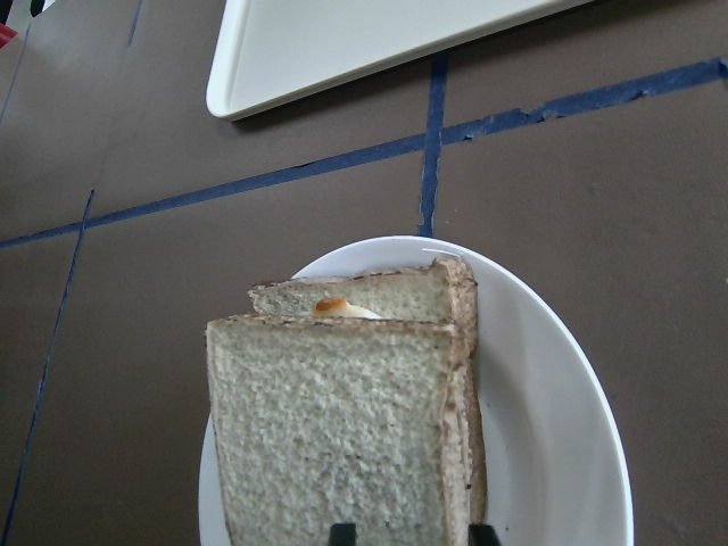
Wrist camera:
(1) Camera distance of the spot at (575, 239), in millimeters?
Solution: 215 mm
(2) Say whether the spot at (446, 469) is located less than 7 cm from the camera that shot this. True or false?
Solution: False
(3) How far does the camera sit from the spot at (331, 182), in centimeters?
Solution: 31.3 cm
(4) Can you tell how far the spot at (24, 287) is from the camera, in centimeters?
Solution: 57.1 cm
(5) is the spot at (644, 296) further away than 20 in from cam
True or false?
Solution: False
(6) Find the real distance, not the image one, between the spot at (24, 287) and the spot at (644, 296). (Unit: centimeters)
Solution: 60.6 cm
